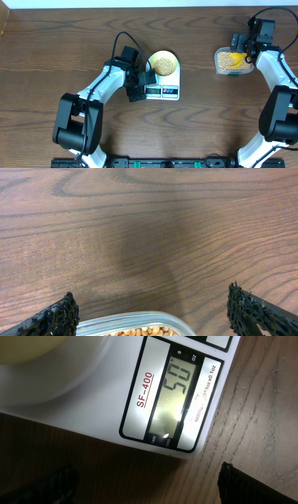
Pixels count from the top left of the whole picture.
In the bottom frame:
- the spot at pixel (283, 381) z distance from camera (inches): 4.7
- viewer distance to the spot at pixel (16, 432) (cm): 12.2
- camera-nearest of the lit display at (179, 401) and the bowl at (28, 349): bowl
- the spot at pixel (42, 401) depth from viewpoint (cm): 8.8
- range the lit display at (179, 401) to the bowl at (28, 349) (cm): 8.8
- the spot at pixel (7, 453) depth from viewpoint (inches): 4.9
